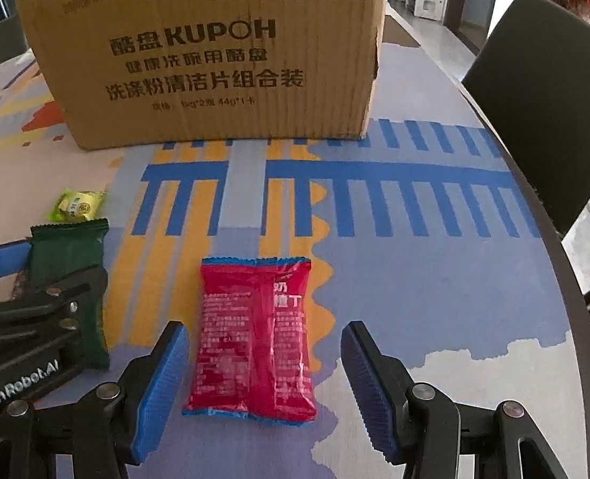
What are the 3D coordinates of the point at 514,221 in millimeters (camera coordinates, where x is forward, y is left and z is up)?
(192, -154, 12)

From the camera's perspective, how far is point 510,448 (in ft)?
0.170

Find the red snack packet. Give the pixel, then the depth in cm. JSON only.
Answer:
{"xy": [253, 341], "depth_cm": 13.2}

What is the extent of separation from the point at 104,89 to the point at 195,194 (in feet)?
0.334

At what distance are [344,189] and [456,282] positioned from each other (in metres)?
0.089

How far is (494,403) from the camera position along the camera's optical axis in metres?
0.127

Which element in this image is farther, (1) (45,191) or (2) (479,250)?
(1) (45,191)

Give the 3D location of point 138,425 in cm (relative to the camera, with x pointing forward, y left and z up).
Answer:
(6.2, 3.6, -4.5)

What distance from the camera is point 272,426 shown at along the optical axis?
12.6 cm

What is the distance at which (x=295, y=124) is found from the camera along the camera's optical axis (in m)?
0.217

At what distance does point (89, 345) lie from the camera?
13.5 cm

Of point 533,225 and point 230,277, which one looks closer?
point 230,277

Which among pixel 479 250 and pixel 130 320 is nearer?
pixel 130 320

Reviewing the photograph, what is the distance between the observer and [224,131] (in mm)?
222

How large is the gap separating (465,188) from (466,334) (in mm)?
107

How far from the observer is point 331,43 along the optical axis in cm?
16.3

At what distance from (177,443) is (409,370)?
111 mm

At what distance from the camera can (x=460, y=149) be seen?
0.232 metres
